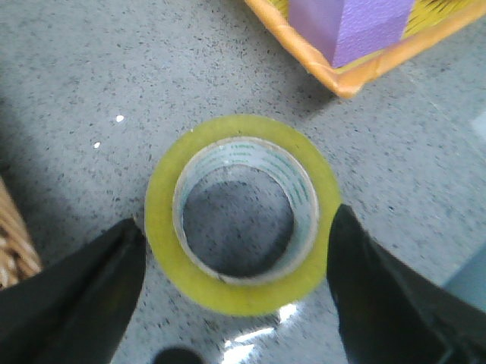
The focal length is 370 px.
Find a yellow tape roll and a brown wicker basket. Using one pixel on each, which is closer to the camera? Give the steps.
Yellow tape roll: pixel (285, 155), depth ≈ 21.8 cm
Brown wicker basket: pixel (19, 258), depth ≈ 17.0 cm
Compare the depths: 17.0 < 21.8
Closer to the camera: brown wicker basket
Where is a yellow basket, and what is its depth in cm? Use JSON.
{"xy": [424, 34], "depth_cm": 22.6}
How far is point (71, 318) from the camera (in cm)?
7.2
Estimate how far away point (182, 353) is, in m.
0.23
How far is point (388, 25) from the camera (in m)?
0.23
